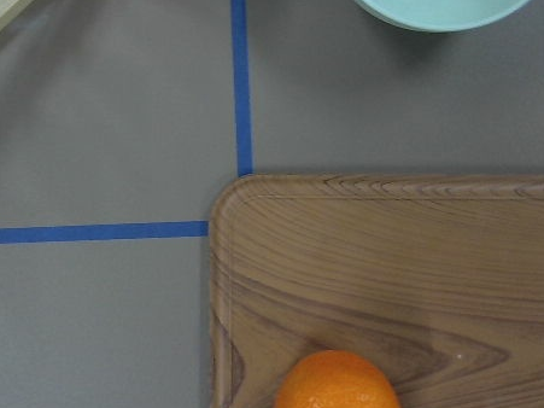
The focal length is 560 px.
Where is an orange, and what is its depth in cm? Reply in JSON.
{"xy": [333, 385], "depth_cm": 30.3}
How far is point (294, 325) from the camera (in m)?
0.348
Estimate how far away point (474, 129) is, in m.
0.358
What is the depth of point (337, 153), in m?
0.363
